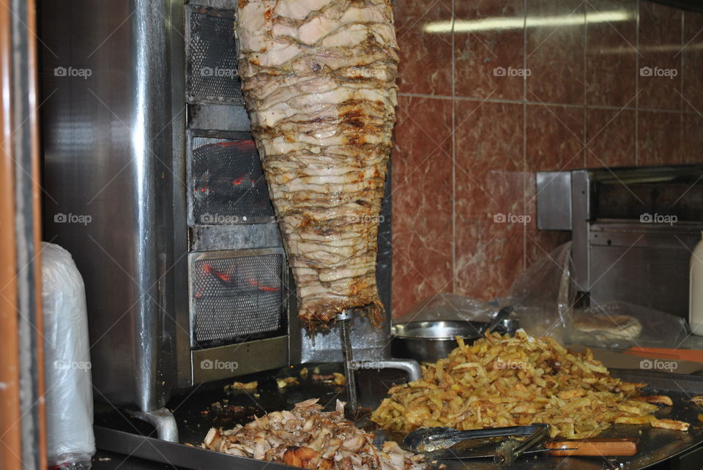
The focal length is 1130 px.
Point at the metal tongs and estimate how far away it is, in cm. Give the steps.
Location: (510, 446)
Edge pixels: (403, 441), (635, 446)
Apparent size = sqrt((635 - 403)^2 + (446 - 441)^2) = 232 px
Real size: about 30.4 cm
Depth = focal length * real size / apparent size = 1130 * 30.4 / 232 = 148.1 cm
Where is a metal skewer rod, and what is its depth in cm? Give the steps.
Location: (348, 356)
Edge pixels: (343, 310), (353, 409)
Apparent size = sqrt((353 - 343)^2 + (409 - 310)^2) = 100 px
Real size: about 14.2 cm
Depth = focal length * real size / apparent size = 1130 * 14.2 / 100 = 160.5 cm
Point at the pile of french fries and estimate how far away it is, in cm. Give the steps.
Location: (518, 392)
Edge pixels: (391, 389), (670, 398)
Apparent size = sqrt((670 - 391)^2 + (398 - 389)^2) = 279 px
Real size: about 41.8 cm
Depth = focal length * real size / apparent size = 1130 * 41.8 / 279 = 169.3 cm
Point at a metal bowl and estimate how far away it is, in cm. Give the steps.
Location: (436, 337)
Edge pixels: (390, 345), (513, 324)
Apparent size = sqrt((513 - 390)^2 + (345 - 324)^2) = 125 px
Real size: about 21.7 cm
Depth = focal length * real size / apparent size = 1130 * 21.7 / 125 = 196.2 cm
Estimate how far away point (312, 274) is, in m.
1.546
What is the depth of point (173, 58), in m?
1.555
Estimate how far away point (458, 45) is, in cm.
246.6
